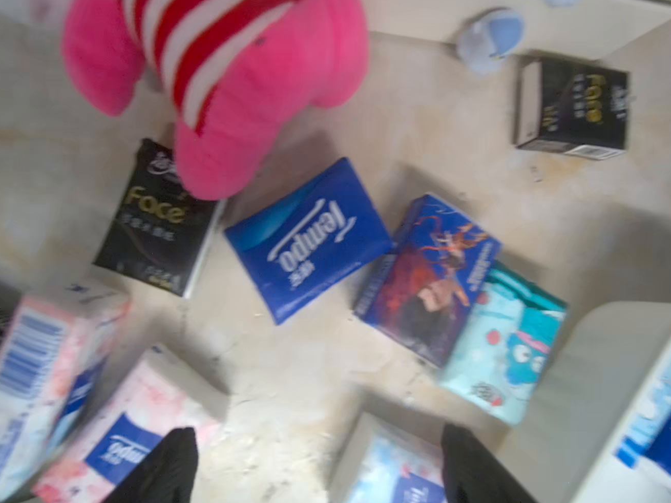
Which side of the pink packet at pixel (x=165, y=398) are the gripper jaws on in the image, right or left?
A) right
B) left
A)

Which direction in the image should the black packet at pixel (x=162, y=230) move to be in line with the gripper? Select right or left.
A) right
B) left
A)

which way vertically in the image should the gripper go to move toward the black packet at pixel (x=162, y=230), down or up?
A) up
B) down
A)

